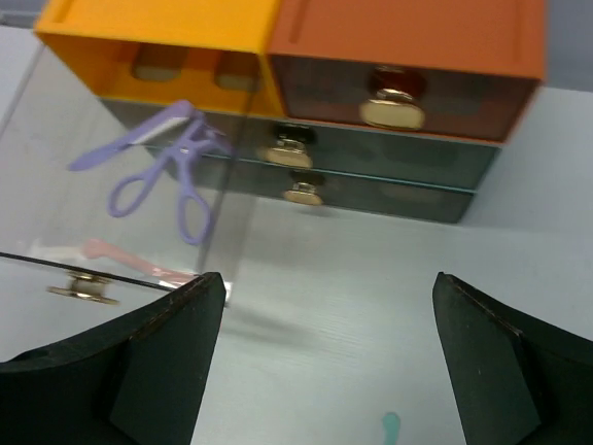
### Please find the distance between the curler at column 183, row 157 and the gripper's fingertips.
around 7.3 inches

### Are the gripper fingertips closer than 20 inches to the box at column 412, row 31?
yes

